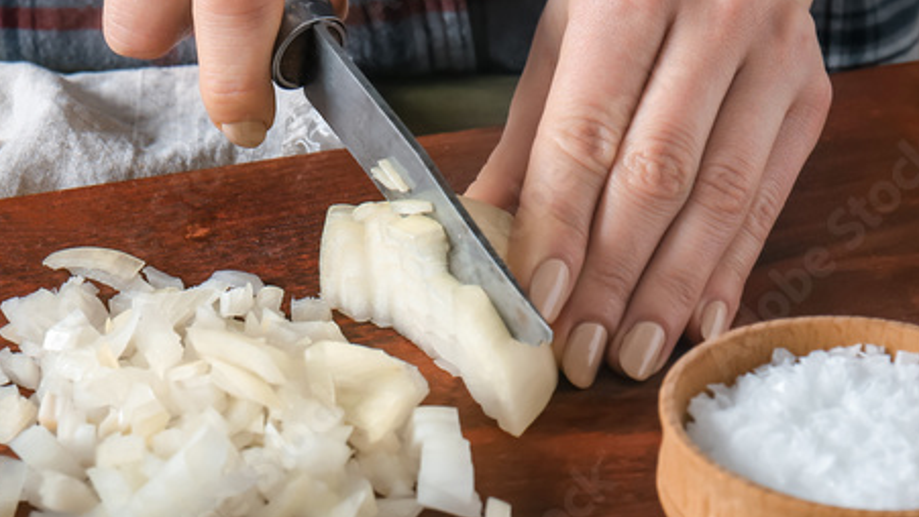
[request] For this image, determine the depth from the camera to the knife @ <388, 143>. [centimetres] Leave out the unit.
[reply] 63.2
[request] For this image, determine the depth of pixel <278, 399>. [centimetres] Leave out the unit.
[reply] 58.6
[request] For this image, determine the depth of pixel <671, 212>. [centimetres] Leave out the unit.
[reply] 63.8
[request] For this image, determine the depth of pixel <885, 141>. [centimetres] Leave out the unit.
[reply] 73.9
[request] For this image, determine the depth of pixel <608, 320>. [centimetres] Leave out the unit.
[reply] 62.8
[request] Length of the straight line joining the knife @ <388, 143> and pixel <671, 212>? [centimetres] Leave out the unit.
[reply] 8.0
